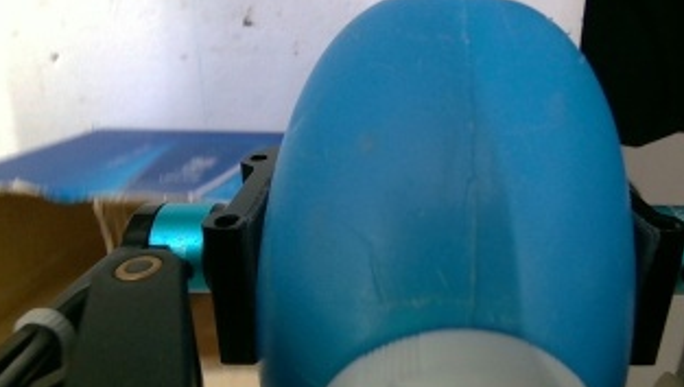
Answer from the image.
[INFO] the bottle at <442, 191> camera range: 2.7 in
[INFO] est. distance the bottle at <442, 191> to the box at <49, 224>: 14.8 in
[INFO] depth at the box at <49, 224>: 14.4 in
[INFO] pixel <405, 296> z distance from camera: 2.5 in
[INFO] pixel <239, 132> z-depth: 15.3 in
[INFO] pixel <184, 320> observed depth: 2.6 in
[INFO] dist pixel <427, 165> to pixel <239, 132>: 13.2 in
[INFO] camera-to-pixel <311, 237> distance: 2.8 in
